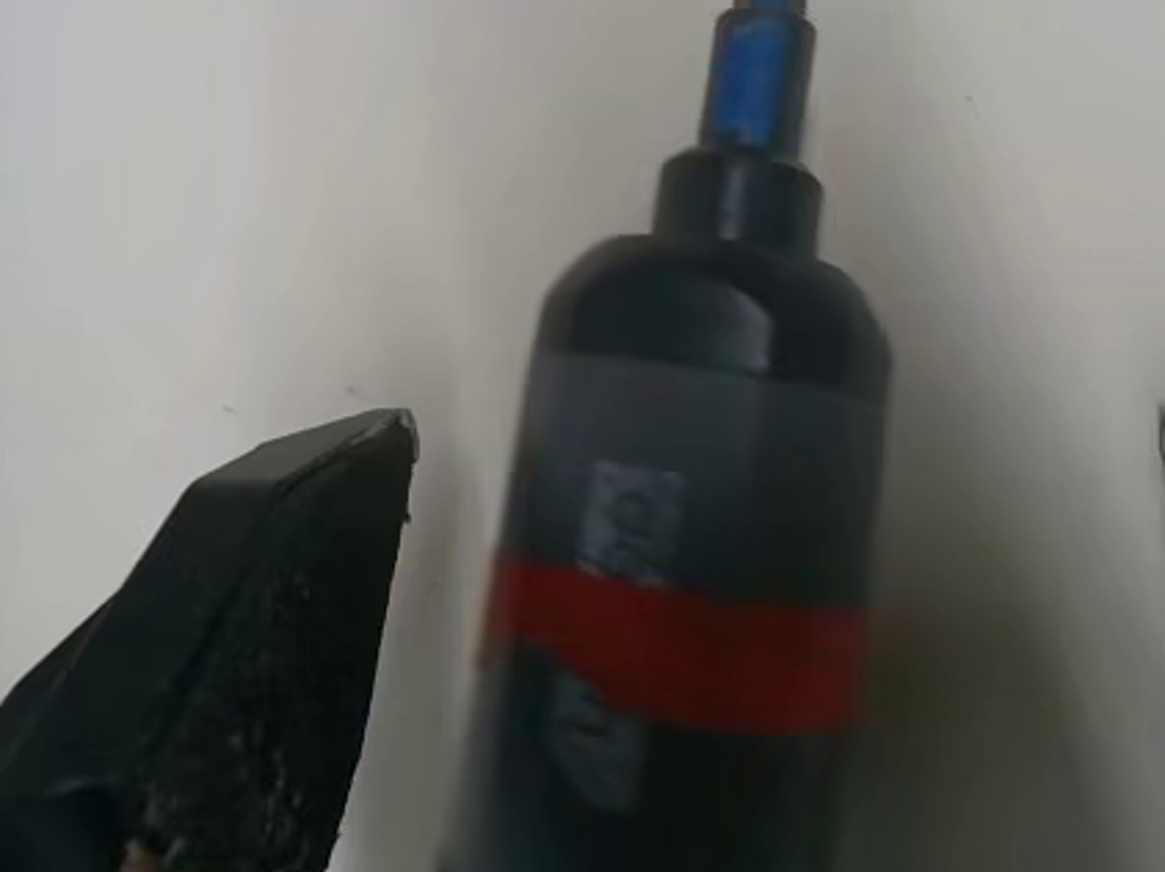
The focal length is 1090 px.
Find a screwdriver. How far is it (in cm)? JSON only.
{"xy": [672, 649], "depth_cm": 8.0}
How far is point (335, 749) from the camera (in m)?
0.084
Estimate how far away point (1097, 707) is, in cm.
10.3
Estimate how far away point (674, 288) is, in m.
0.094
